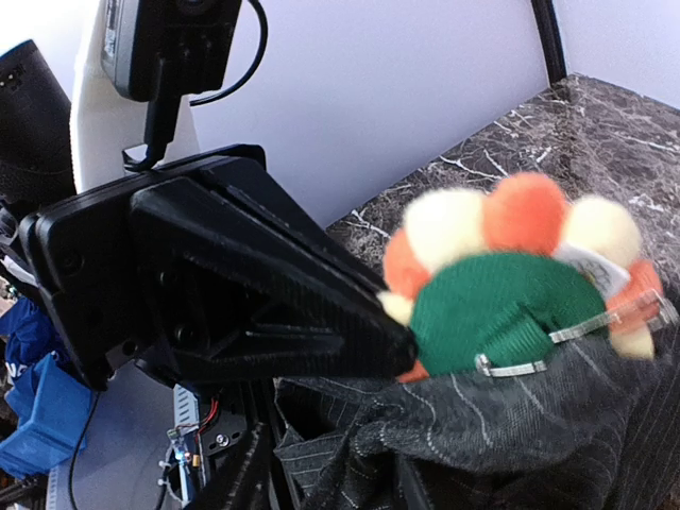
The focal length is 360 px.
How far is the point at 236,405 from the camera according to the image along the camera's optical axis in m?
0.387

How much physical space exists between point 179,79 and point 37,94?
92 mm

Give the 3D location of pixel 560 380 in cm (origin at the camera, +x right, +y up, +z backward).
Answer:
(4.4, -2.4, -5.7)

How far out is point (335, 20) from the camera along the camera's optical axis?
0.422 m

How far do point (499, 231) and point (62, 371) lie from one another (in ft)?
2.329

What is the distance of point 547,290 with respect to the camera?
2.28 inches

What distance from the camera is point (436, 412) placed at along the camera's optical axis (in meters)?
0.075

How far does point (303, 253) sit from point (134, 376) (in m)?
0.573

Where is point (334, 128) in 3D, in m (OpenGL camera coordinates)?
(0.006, 0.180, -0.494)

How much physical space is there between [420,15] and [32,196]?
1.750 ft

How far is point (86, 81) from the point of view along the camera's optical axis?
0.269 ft

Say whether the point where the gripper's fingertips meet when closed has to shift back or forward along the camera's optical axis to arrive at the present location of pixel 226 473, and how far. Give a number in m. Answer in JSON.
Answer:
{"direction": "back", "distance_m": 0.021}

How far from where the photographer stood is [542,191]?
5.6 centimetres

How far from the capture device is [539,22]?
1.637 feet

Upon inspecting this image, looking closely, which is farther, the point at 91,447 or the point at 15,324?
the point at 15,324

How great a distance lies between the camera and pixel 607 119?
40.8cm

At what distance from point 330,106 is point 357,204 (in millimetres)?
156

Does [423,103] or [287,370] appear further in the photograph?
[423,103]

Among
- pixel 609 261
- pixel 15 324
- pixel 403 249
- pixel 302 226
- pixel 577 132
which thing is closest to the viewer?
pixel 609 261

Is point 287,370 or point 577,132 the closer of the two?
point 287,370

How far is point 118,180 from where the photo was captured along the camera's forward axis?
105 mm

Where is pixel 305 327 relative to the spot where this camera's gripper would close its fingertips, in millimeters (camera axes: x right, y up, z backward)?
(-8, 31, -12)

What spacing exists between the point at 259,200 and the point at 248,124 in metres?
0.401

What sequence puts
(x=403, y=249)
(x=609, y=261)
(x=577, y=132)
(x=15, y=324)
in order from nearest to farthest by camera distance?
(x=609, y=261) → (x=403, y=249) → (x=577, y=132) → (x=15, y=324)

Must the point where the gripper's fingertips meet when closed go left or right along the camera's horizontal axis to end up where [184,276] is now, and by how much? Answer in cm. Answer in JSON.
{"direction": "left", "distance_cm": 4.3}

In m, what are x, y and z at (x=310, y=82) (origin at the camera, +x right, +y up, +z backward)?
(-0.026, 0.234, -0.454)

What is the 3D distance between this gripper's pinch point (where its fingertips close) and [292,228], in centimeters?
6.0
